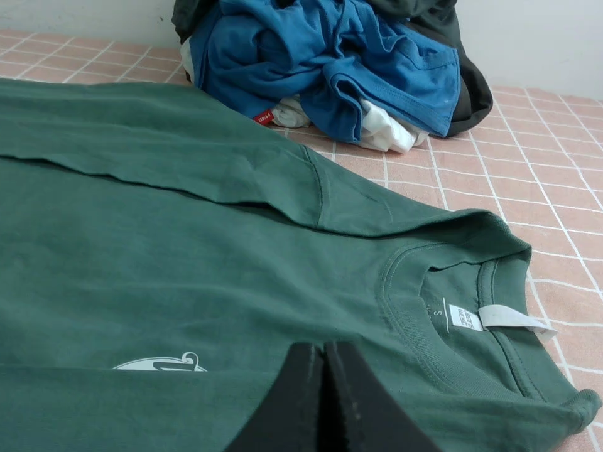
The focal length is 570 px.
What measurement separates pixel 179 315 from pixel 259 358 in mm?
56

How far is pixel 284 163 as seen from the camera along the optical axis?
1.554ft

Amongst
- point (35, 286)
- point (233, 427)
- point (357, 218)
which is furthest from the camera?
point (357, 218)

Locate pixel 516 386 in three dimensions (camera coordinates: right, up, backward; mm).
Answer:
(118, -88, -311)

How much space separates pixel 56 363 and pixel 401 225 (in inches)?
9.74

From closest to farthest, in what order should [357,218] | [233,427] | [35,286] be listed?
[233,427] → [35,286] → [357,218]

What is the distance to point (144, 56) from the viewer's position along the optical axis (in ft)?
2.226

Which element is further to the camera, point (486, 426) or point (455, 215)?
point (455, 215)

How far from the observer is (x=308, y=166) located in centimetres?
47.1

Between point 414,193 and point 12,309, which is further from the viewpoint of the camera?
point 414,193

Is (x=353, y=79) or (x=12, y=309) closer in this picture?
(x=12, y=309)

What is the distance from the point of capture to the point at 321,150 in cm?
52.1

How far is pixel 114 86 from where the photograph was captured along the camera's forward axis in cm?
54.3

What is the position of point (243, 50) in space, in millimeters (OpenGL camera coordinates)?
(-50, 151, -495)

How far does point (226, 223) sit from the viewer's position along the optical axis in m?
0.408

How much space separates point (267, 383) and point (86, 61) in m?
0.491

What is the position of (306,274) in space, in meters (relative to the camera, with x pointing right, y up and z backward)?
(0.004, -0.032, -0.375)

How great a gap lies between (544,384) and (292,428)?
10.85 inches

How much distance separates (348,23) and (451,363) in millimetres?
299

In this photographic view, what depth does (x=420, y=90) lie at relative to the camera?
506 mm

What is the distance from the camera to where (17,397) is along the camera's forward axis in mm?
279

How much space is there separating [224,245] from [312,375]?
0.298 m

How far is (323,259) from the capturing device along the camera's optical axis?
1.273 ft
